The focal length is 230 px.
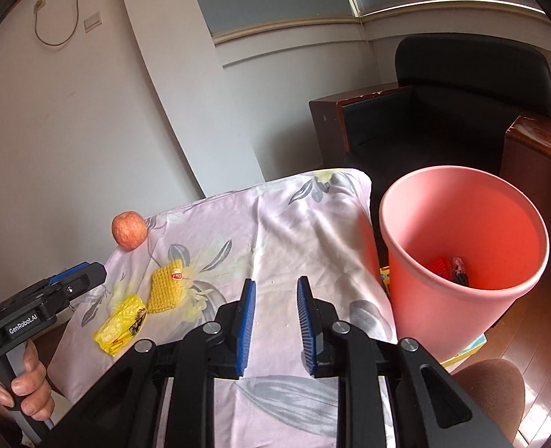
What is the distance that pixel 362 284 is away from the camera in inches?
7.87

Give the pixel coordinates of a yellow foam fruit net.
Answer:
(166,291)

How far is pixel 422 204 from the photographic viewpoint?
0.28m

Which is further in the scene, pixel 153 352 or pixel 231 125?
pixel 231 125

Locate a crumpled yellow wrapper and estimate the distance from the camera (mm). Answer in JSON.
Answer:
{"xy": [120, 323], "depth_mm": 220}

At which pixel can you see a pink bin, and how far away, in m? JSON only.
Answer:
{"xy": [460, 259], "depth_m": 0.293}

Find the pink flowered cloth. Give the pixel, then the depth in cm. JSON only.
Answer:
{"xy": [296, 240], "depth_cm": 29.1}

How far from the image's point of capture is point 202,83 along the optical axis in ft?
2.40

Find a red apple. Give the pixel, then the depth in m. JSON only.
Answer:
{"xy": [129, 229], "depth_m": 0.393}

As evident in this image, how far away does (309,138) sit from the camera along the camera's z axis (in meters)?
1.26

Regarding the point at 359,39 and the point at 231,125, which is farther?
the point at 359,39

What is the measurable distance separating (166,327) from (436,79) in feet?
3.87

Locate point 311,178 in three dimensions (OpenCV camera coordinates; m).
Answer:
(0.060, -0.078, 0.383)

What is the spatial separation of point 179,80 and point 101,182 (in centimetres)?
58.8

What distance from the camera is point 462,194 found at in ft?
0.83

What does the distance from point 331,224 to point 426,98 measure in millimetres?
890

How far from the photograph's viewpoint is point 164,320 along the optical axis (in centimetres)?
24.8

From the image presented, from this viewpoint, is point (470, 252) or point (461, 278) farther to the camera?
point (470, 252)

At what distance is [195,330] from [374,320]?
151mm

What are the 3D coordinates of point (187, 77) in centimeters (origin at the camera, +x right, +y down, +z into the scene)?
(-33.3, -56.0, 69.8)

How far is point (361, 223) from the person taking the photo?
273 mm

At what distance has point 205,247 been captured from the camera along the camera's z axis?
1.132 ft
